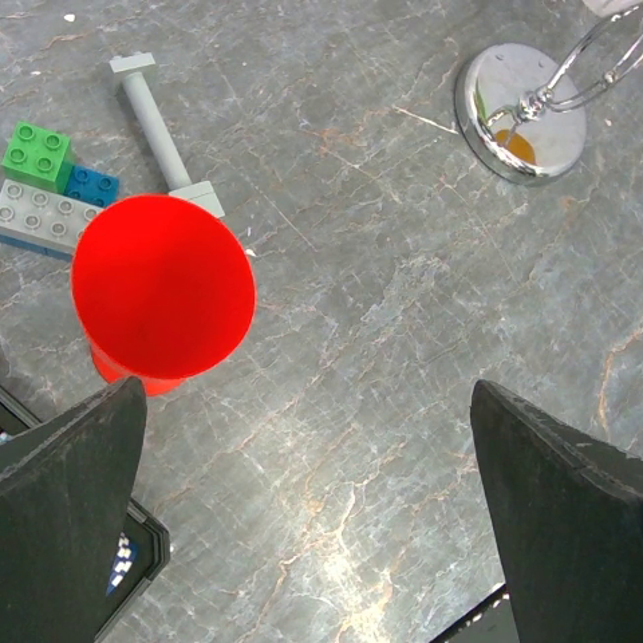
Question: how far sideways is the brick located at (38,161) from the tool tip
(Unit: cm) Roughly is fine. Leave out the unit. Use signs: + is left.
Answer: 17

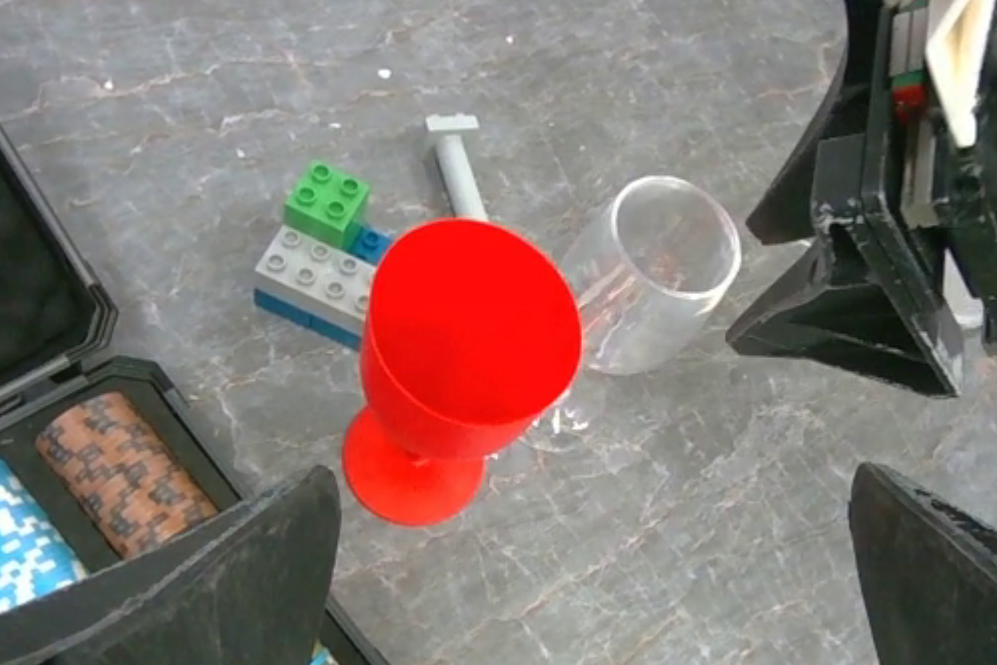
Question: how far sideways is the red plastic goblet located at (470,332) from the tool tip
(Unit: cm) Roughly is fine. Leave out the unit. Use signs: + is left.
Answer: 6

